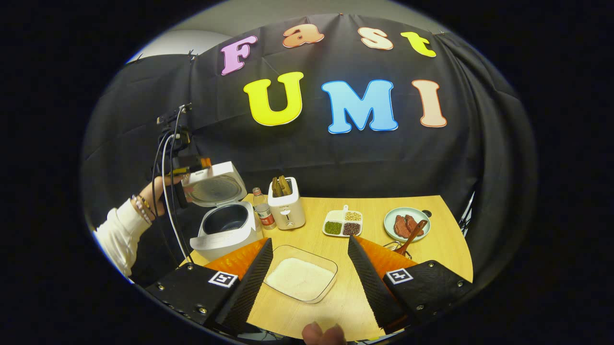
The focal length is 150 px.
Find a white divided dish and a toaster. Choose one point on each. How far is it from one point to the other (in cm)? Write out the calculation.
White divided dish: pixel (336, 216), depth ~ 62.1 cm
Toaster: pixel (286, 205), depth ~ 53.3 cm
Gap across the image ~ 20.7 cm
Depth gap = 62.1 - 53.3 = 8.8 cm
Distance = sqrt(gap across the image**2 + depth gap**2) = sqrt(20.7**2 + 8.8**2) = 22.5 cm
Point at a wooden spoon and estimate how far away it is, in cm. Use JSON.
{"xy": [401, 249], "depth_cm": 31.7}
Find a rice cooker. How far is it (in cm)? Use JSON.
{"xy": [216, 240], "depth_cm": 35.6}
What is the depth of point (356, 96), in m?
0.583
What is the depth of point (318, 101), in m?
0.632
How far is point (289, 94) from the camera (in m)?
0.633
